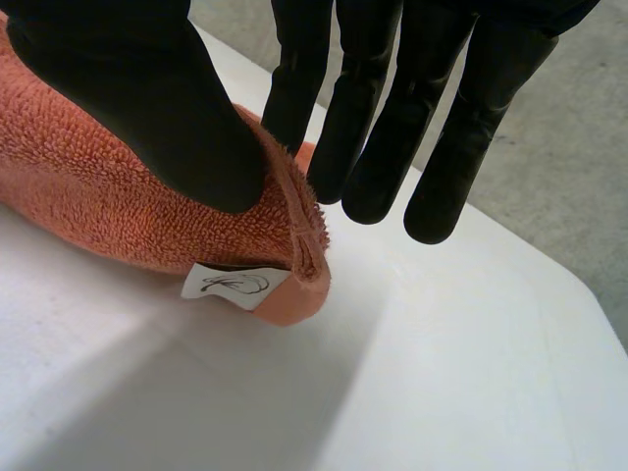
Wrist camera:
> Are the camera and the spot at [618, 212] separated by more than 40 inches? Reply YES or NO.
NO.
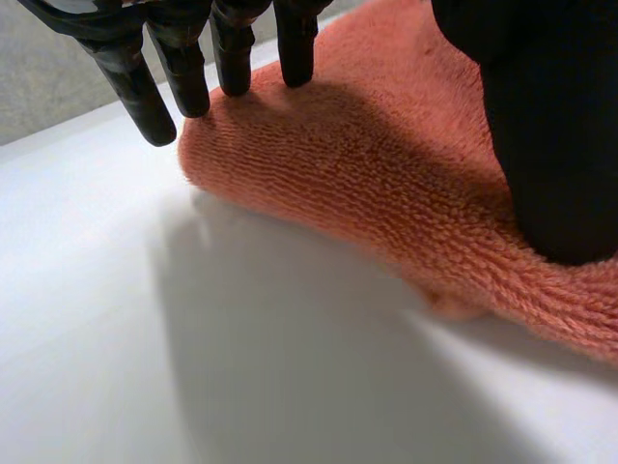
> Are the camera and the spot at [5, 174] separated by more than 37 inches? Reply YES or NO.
NO.
